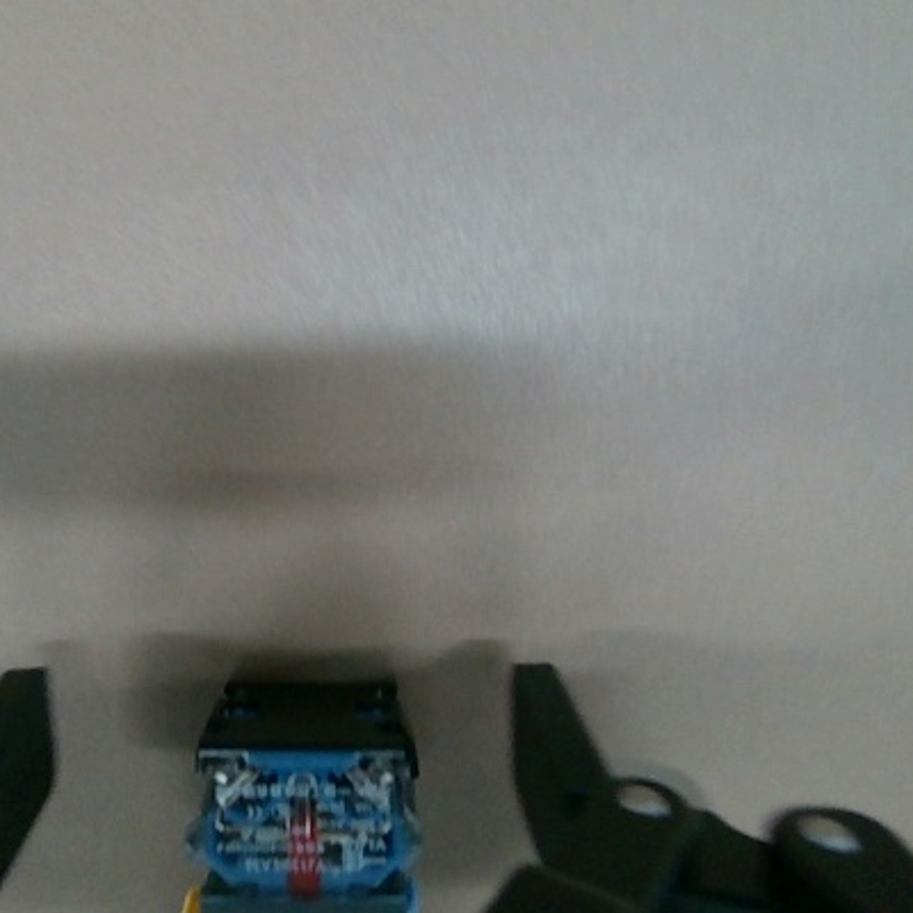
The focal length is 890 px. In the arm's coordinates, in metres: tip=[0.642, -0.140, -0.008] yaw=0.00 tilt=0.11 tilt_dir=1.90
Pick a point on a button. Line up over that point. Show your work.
Button: at (300, 790)
Going straight down, the gripper lands at: (280, 690)
Offset right in the image ≈ 0.006 m
Offset up in the image ≈ -0.006 m
Image right, in the arm's axes = (cos(yaw), sin(yaw)) = (cos(0.00), sin(0.00)) = (1.000, 0.000)
Image up, in the arm's axes = (-sin(yaw), cos(yaw)) = (0.000, 1.000)
Move = offset right * image right + offset up * image up = 0.006 * (1.000, 0.000) + (-0.006) * (0.000, 1.000) = (0.006, -0.006) m
Goal = tip + move = (0.642, -0.140) + (0.006, -0.006) = (0.648, -0.146) m
Length of the move = sqrt(0.006^2 + (-0.006)^2) = 0.008 m
Lined up before moving (within 0.02 m)? 0.008 < 0.02, so yes
